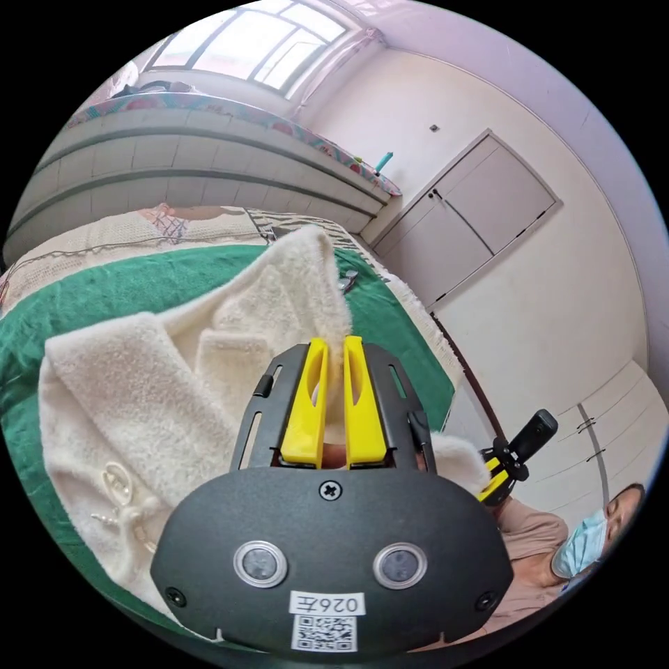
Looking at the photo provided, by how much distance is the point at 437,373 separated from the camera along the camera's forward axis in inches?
28.44

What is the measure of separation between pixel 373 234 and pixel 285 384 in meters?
2.579

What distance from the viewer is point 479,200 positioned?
1396 millimetres

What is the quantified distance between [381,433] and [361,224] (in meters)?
2.542

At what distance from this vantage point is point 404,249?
2088 mm

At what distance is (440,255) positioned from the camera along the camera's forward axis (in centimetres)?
187.6

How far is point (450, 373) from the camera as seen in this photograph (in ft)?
2.594

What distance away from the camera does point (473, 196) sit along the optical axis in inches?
55.55

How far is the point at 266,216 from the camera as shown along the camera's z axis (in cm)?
59.0

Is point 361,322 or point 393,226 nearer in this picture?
point 361,322

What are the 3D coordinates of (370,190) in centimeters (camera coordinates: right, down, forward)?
(32.8, -152.6, 162.9)

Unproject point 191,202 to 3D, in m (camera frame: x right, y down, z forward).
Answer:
(-0.830, -0.788, 0.755)

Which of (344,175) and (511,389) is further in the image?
(511,389)

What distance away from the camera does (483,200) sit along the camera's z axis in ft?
4.480

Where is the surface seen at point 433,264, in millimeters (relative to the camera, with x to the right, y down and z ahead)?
(1074, -868, 1965)

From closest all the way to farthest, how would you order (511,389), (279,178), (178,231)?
(178,231) < (279,178) < (511,389)

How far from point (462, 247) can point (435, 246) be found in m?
0.305

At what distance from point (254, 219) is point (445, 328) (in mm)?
2237

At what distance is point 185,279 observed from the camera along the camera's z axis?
299mm

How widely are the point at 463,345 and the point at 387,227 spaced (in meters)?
1.686

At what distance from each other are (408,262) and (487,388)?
1842 mm

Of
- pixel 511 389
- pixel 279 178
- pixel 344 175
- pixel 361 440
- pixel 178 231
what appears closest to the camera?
pixel 361 440
